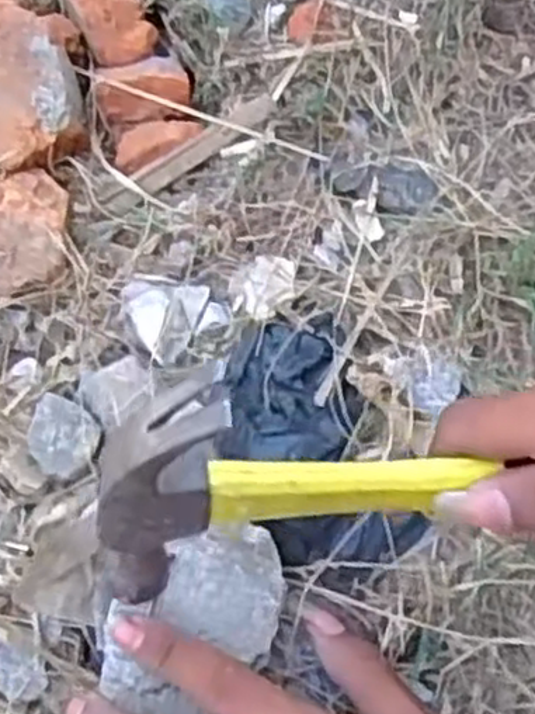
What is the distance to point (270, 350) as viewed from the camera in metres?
0.404

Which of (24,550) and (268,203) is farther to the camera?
(268,203)

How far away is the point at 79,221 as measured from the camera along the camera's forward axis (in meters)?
0.428

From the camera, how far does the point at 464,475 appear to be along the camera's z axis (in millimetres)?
310

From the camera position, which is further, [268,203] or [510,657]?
[268,203]

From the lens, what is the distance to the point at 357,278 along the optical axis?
0.419 meters

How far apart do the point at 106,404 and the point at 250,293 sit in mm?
77

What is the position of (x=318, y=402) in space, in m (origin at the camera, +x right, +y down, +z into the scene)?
(0.020, 0.018, 0.396)

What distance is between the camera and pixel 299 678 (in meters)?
0.371

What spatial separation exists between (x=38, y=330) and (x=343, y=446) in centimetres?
14.0

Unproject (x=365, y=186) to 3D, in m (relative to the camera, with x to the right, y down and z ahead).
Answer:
(0.043, -0.075, 0.424)

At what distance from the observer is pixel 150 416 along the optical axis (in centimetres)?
28.3

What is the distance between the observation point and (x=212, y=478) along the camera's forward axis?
299mm

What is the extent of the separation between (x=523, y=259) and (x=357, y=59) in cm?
12.2

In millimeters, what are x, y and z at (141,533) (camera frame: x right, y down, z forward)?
(-40, 55, 304)

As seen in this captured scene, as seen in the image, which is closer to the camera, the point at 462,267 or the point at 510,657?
the point at 510,657

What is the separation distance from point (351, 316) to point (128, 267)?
0.101 m

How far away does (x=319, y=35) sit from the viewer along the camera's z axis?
0.446 m

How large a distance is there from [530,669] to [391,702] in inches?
2.68

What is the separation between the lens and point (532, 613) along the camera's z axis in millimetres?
390

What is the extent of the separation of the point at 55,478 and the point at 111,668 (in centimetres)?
7.9
